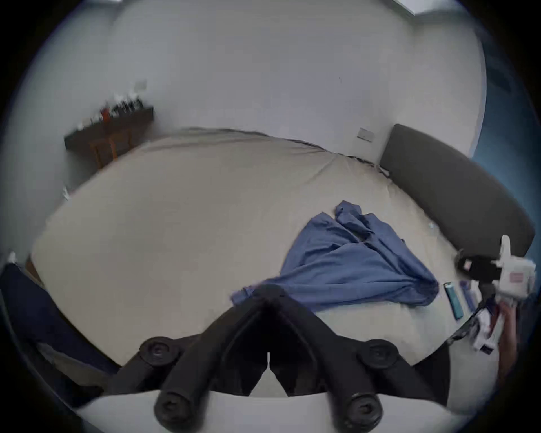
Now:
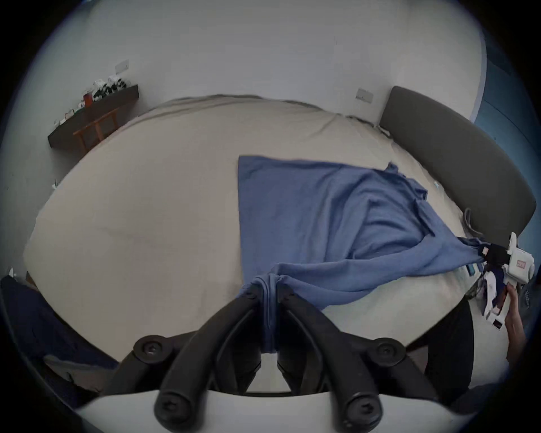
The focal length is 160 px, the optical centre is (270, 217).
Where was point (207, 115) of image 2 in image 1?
[213, 153]
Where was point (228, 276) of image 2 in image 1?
[208, 313]
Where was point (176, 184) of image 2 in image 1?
[176, 227]
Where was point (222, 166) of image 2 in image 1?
[216, 214]
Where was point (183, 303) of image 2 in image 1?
[172, 327]
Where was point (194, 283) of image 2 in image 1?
[182, 314]
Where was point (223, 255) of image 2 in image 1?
[206, 295]
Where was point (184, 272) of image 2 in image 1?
[176, 304]
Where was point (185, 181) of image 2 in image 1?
[184, 225]
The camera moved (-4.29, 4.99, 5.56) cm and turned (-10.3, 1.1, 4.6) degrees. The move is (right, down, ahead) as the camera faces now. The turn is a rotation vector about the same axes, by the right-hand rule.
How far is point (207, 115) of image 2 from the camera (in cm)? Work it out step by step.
In image 1: (213, 153)
Lens distortion: too large to triangulate
Estimated depth ≈ 61.4 cm
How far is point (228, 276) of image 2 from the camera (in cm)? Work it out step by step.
In image 1: (208, 313)
Lens distortion: too large to triangulate
Estimated depth ≈ 19.8 cm
